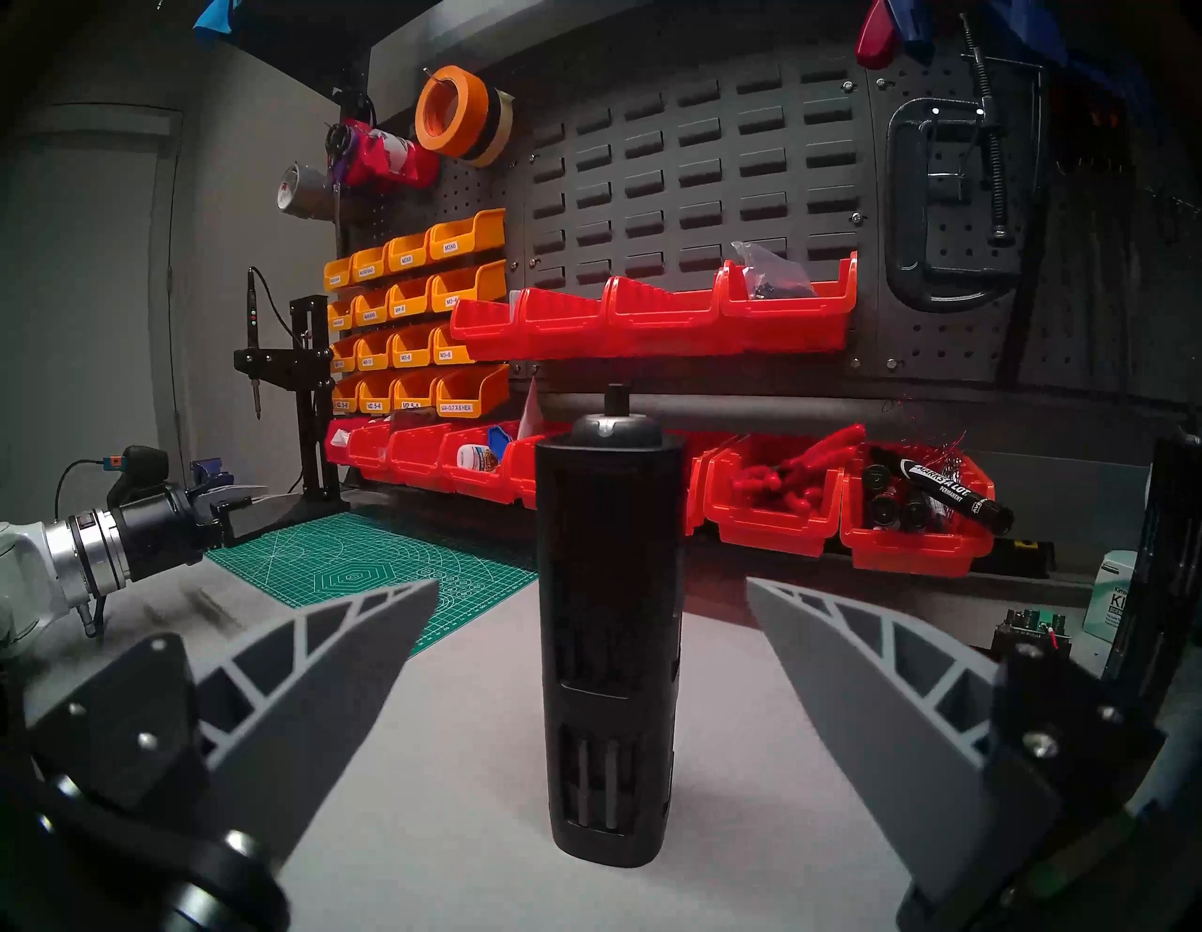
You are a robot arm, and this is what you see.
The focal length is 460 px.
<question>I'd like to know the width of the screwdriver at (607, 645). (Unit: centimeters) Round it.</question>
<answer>6 cm.</answer>
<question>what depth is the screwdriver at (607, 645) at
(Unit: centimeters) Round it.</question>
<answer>17 cm.</answer>
